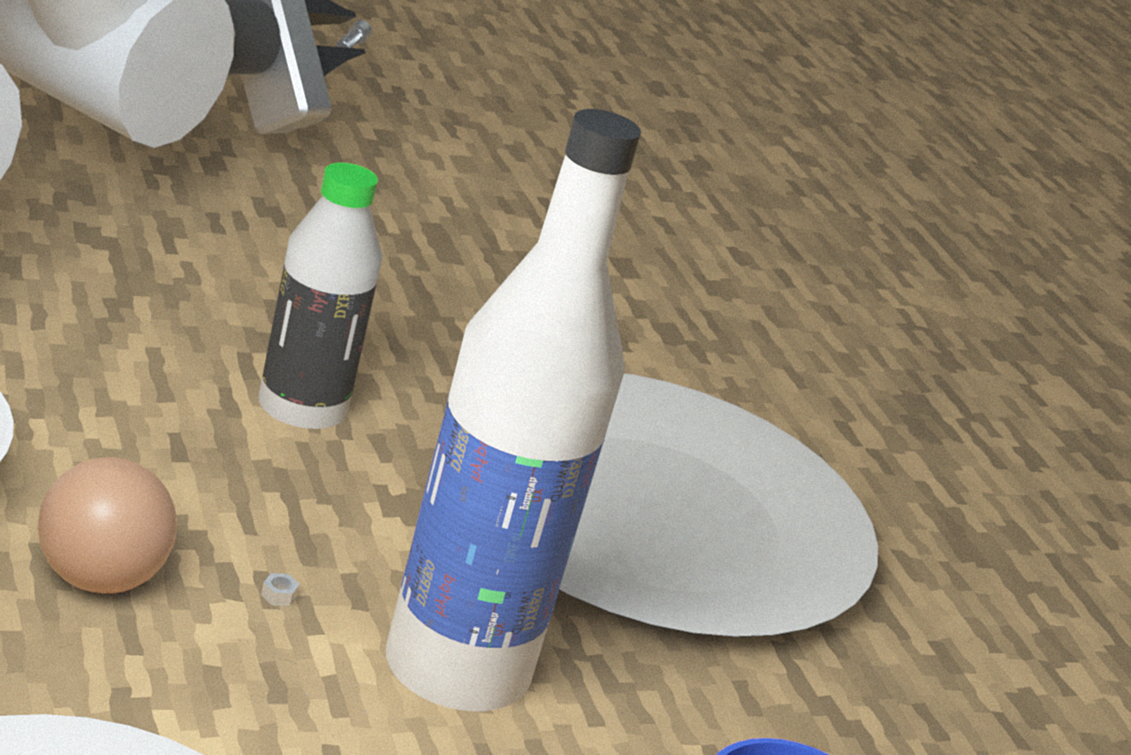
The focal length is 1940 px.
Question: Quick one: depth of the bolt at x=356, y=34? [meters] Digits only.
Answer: 1.444

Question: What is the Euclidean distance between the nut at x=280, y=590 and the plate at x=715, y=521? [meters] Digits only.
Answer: 0.287

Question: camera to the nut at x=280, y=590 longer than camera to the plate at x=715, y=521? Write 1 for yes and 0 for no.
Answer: 0

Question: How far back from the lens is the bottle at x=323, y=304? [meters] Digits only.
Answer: 1.095

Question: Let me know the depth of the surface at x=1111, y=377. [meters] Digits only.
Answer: 1.471

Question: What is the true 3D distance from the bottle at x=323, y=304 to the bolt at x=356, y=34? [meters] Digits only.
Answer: 0.410

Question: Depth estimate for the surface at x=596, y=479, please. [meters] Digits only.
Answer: 1.158

